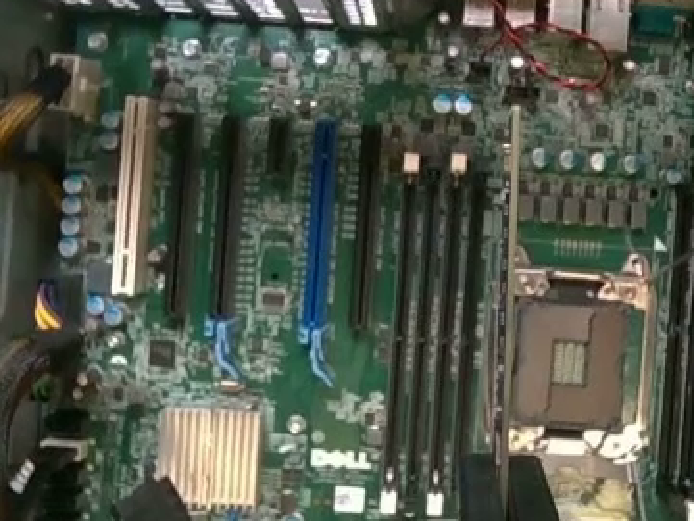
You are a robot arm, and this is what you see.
[request] Camera distance of the spot at pixel column 68, row 454?
A. 19.3 centimeters
B. 10.7 centimeters
C. 63.2 centimeters
D. 34.9 centimeters
[reply] D
[request] From the camera, how far is the spot at pixel column 375, row 214?
A. 187.8 centimeters
B. 106.2 centimeters
C. 60.0 centimeters
D. 33.9 centimeters
[reply] D
[request] What's the depth of the CPU socket near column 568, row 360 in this frame?
A. 18.4 centimeters
B. 33.9 centimeters
C. 62.3 centimeters
D. 114.6 centimeters
[reply] B
[request] From the spot at pixel column 310, row 124, how far is the CPU socket near column 568, row 360?
A. 25.6 centimeters
B. 15.8 centimeters
C. 41.4 centimeters
[reply] B
[request] Estimate the real-world distance between the spot at pixel column 68, row 454 and the spot at pixel column 558, row 91.
A. 13.2 centimeters
B. 26.8 centimeters
C. 18.8 centimeters
[reply] B
[request] Need depth of the spot at pixel column 558, row 91 from the camera.
A. 33.1 centimeters
B. 158.0 centimeters
C. 72.4 centimeters
D. 345.1 centimeters
[reply] A
[request] Could you estimate how far the spot at pixel column 339, row 470 is from the camera?
A. 24.2 centimeters
B. 16.6 centimeters
C. 35.3 centimeters
[reply] C
